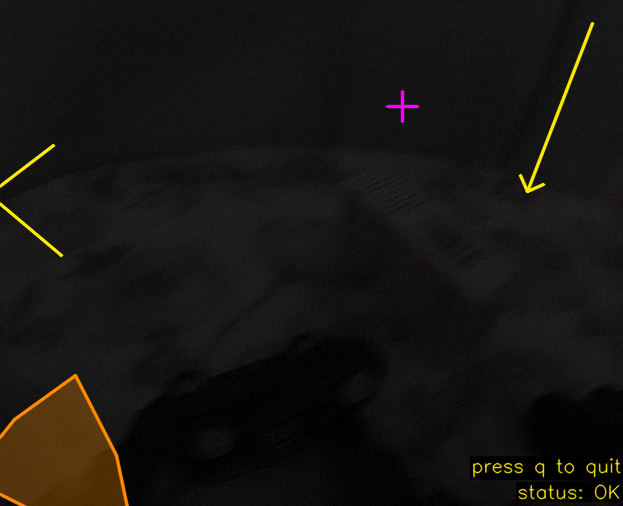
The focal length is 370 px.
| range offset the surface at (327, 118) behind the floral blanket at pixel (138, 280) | 1.8 inches |
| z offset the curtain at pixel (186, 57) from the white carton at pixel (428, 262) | 1.9 inches |
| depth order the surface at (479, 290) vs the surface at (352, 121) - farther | the surface at (352, 121) |
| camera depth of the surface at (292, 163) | 8.2 inches |
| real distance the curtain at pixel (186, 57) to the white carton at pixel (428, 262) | 5.9 inches |
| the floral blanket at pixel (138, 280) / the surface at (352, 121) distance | 5.4 inches |
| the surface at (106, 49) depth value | 5.7 inches |
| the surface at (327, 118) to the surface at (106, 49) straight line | 4.8 inches |
